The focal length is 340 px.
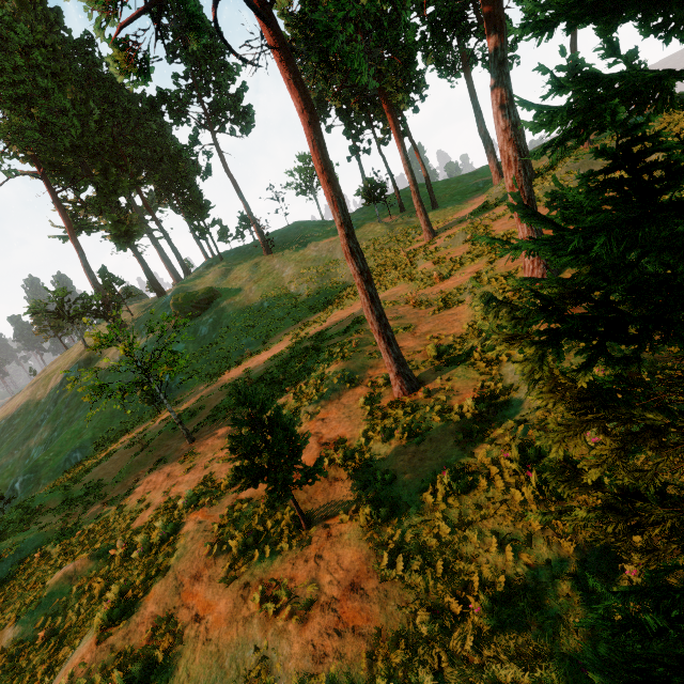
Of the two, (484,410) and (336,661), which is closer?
(336,661)

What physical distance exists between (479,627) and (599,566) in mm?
1793

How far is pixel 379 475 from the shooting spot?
793cm

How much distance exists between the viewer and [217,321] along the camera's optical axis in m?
38.7

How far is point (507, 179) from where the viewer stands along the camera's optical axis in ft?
37.8

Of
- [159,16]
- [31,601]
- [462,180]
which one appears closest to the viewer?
[159,16]

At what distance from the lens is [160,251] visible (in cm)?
7275

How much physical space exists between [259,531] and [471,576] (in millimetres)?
5084

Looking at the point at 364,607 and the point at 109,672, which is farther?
the point at 109,672

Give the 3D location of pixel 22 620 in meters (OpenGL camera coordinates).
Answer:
(-9.51, -8.30, -10.20)

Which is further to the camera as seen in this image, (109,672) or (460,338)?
(460,338)

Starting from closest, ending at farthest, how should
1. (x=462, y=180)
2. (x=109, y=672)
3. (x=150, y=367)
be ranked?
1. (x=109, y=672)
2. (x=150, y=367)
3. (x=462, y=180)

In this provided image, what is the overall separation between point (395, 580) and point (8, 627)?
513 inches

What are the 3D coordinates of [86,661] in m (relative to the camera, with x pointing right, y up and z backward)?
(-5.27, -6.57, -7.05)

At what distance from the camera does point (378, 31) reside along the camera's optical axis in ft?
77.1

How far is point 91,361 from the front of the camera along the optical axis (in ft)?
154

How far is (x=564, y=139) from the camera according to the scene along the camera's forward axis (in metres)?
2.26

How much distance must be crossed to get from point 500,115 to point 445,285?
30.8 feet

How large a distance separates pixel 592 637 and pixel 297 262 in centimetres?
4004

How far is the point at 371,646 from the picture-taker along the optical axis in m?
5.04

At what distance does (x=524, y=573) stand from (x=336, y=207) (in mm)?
8716

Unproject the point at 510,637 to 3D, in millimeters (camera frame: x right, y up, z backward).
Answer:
(2188, -3841, -4445)

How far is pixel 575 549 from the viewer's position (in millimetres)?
4785
